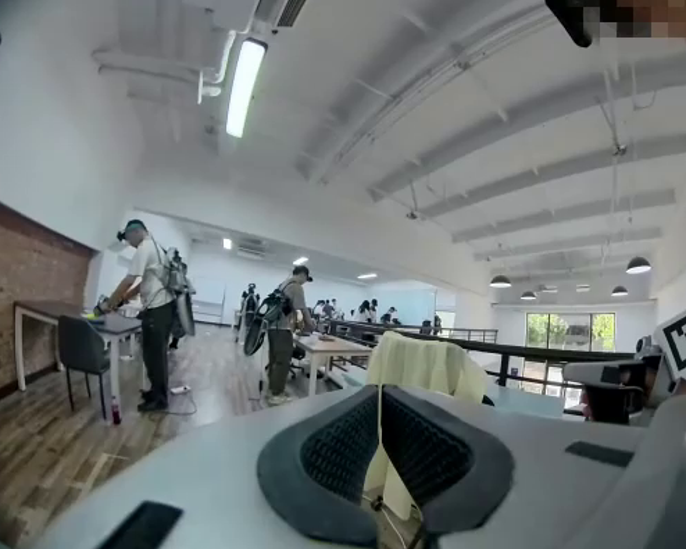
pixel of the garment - column 420, row 362
